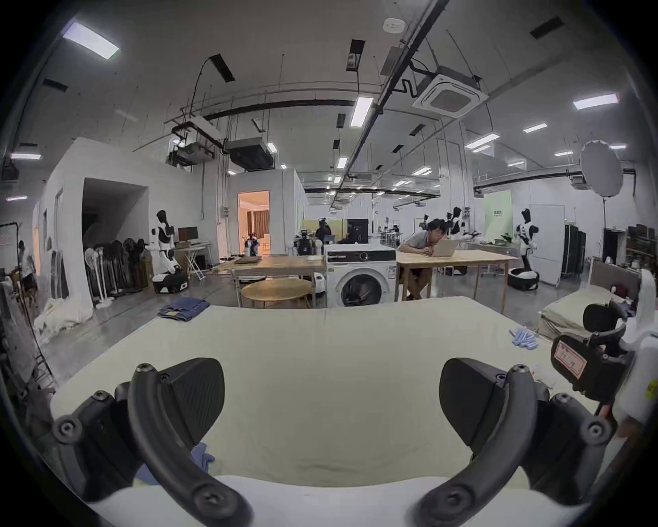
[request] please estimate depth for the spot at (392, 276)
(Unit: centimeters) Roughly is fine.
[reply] 159 cm
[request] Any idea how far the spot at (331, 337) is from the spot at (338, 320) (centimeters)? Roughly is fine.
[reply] 18 cm
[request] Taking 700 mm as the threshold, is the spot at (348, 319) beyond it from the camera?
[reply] yes
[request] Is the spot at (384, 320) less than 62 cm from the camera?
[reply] no
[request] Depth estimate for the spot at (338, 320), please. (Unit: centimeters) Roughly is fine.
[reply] 96 cm
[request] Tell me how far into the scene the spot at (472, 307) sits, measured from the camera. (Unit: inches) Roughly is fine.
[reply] 38 in
